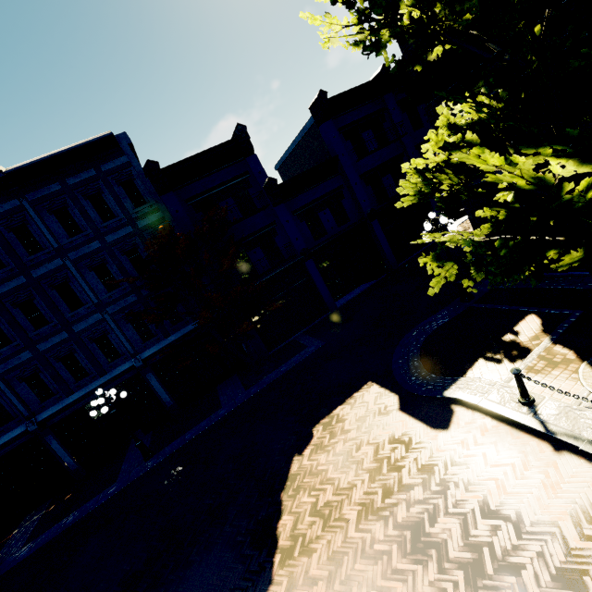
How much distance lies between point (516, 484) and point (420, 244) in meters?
17.4

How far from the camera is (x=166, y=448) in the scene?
12844mm

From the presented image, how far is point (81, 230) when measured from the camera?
14164 millimetres

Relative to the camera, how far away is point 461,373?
820 cm

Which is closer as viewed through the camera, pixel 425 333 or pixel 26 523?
pixel 425 333

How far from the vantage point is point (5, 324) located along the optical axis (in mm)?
13289

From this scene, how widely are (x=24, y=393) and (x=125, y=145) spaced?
41.5 ft

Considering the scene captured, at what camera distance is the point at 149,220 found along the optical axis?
49.3ft

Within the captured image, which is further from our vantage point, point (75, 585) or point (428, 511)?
point (75, 585)

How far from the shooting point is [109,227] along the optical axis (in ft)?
47.7

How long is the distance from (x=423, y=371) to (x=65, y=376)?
15831 mm

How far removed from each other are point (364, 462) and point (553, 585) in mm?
3723

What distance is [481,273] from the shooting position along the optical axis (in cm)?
561

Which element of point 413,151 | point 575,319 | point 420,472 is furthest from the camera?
point 413,151

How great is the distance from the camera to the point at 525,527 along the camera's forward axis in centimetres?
463

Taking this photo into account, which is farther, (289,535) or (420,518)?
(289,535)

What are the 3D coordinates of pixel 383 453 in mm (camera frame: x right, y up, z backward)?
(2121, -3828, -7184)

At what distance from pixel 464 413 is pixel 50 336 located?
16811 millimetres

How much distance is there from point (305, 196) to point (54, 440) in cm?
1786

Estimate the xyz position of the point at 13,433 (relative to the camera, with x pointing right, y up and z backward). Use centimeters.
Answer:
(-1263, -614, -1323)

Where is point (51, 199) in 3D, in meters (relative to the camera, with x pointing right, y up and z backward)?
(-11.29, 4.46, -13.66)

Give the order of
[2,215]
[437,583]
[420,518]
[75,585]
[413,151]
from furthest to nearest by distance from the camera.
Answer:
[413,151] → [2,215] → [75,585] → [420,518] → [437,583]

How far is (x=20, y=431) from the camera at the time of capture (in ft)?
43.5
